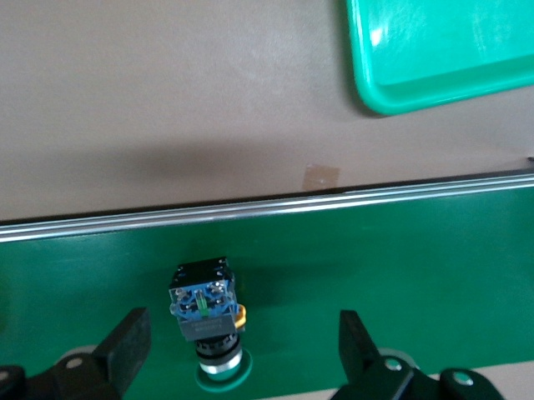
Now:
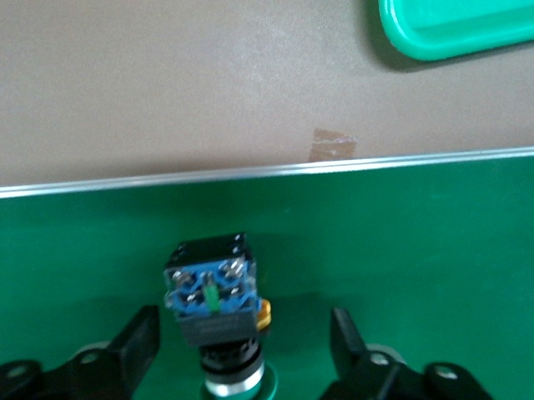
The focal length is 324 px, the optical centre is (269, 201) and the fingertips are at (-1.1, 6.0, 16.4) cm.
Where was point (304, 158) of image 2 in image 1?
[298, 186]
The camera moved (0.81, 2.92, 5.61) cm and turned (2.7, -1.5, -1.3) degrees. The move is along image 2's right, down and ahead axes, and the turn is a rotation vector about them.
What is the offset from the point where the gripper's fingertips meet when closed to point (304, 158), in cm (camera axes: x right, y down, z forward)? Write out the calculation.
In image 1: (298, 186)
Lens distortion: small
With the camera's turn undone = (298, 186) rotated by (-2.7, 1.5, 1.3) degrees = (307, 202)
Parallax in y = 202 - 158 = 44 px
Pixels from centre = 202 - 201 = 1 px
Depth = (focal length * move down - pixels from centre * move ahead) / parallax = (324 * 2.92 - 1 * 5.61) / 44 = (946.08 - 5.61) / 44 = 940.47 / 44 = 21.4 cm
Right of the camera = (x - centre x) * depth / focal length = (304 - 269) * 21.4 / 324 = 2.3 cm
Down from the camera = (y - centre y) * depth / focal length = (158 - 201) * 21.4 / 324 = -2.8 cm
Offset = (right, down, depth) - fingertips = (2.3, -2.8, 21.4) - (-1.1, 6.0, 16.4) = (3.4, -8.8, 5.0) cm
Would closing now pinch that exact spot? no
